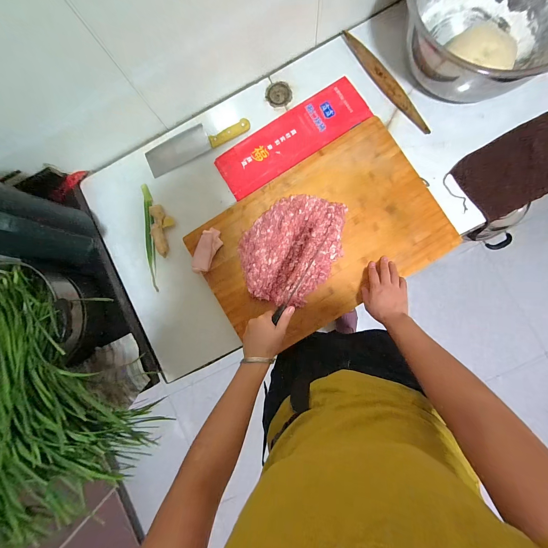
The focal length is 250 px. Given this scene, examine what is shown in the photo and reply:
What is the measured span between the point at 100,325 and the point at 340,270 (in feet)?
1.897

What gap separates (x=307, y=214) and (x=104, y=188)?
1.801ft

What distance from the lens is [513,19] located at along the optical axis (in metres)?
0.636

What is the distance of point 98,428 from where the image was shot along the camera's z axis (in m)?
0.418

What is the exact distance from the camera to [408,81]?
2.130 ft

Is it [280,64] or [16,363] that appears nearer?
[16,363]

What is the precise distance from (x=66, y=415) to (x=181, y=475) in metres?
0.206

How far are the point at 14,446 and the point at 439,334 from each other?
5.124 feet

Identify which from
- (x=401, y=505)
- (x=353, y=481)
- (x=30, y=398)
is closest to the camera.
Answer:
(x=401, y=505)

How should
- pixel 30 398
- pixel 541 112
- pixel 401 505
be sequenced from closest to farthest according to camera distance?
pixel 401 505
pixel 30 398
pixel 541 112

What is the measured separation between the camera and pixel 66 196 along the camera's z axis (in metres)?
0.657

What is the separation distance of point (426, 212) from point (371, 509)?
582 millimetres

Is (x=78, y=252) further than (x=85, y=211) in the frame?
No

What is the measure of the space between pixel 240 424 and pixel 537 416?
160.2 cm

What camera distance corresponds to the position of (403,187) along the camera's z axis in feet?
1.964

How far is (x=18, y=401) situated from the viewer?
383 millimetres

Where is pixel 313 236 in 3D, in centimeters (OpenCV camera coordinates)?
(9.3, -8.8, 59.5)

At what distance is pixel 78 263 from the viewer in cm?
56.6

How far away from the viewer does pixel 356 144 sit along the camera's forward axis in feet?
2.002

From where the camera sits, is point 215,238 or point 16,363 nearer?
point 16,363

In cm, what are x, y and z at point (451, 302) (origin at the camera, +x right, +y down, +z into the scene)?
(89.7, 14.4, 127.7)

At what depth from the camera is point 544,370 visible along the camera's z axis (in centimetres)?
120.2

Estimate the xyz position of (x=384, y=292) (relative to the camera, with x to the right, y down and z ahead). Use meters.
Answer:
(0.234, 0.040, 0.537)
